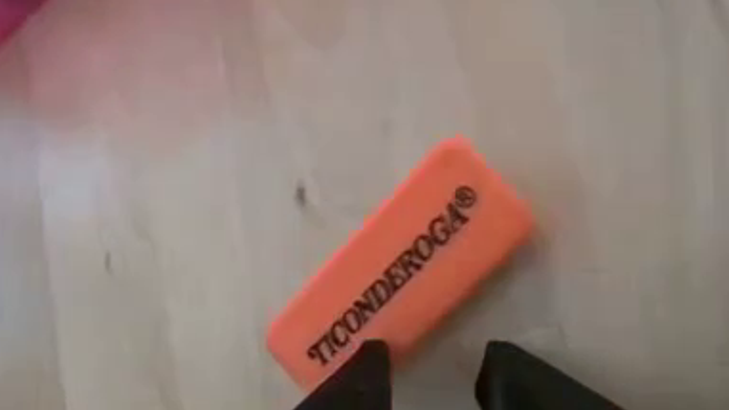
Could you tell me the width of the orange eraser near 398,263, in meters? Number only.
0.019

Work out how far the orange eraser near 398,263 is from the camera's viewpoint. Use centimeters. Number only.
9.4

